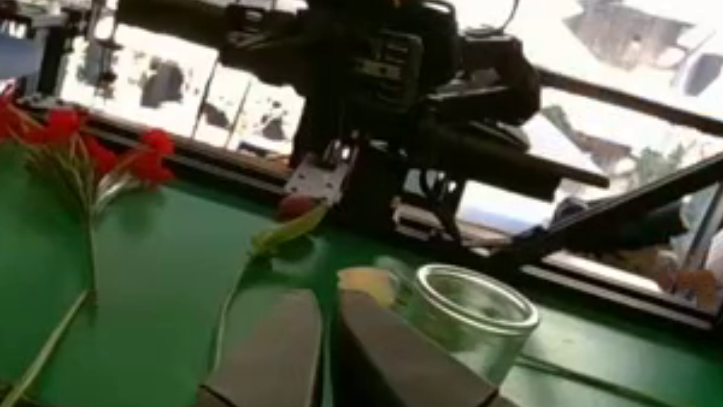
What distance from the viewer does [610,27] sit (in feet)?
11.791

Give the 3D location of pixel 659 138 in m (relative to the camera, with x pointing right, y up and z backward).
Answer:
(1.303, 0.293, -3.713)

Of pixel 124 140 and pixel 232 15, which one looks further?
pixel 232 15

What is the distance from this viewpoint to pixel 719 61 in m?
3.671

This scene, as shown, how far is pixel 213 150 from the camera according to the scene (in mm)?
847

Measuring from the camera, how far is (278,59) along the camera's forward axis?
62.6 centimetres

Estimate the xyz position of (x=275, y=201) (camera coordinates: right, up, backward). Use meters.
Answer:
(-0.089, 0.003, -0.792)

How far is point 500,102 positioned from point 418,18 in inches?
8.38

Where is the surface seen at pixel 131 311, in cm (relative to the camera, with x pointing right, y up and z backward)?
(-15.3, -7.2, -50.2)

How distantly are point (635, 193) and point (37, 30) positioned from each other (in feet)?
6.740

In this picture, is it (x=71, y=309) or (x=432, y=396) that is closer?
(x=432, y=396)

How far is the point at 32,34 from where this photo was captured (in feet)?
7.625

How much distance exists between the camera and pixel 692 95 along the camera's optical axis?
370.4 centimetres

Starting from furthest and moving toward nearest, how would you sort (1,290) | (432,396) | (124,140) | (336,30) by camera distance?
(124,140)
(336,30)
(1,290)
(432,396)

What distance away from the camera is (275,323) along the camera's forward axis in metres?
0.089

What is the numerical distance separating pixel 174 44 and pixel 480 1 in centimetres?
228.8

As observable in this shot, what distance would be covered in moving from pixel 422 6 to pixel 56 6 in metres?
1.931

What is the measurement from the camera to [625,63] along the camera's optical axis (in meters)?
3.642

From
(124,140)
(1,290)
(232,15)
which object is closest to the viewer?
(1,290)

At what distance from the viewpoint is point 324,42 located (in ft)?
2.042

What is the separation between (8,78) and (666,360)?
294.4 centimetres

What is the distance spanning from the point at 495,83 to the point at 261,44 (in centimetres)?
31.0

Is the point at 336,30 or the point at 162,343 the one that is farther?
the point at 336,30
